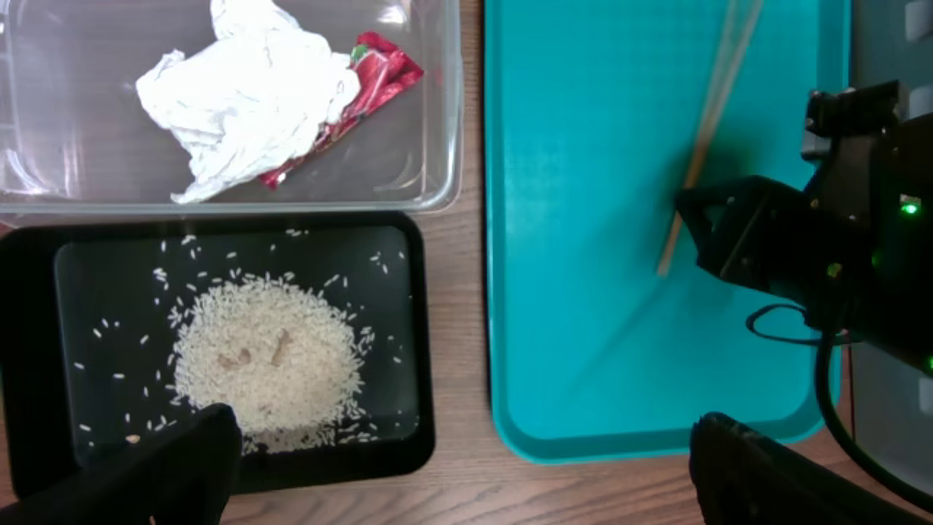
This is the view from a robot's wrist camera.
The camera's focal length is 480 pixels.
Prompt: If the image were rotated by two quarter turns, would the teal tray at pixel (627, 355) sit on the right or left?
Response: left

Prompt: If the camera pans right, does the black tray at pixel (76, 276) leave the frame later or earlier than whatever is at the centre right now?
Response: earlier

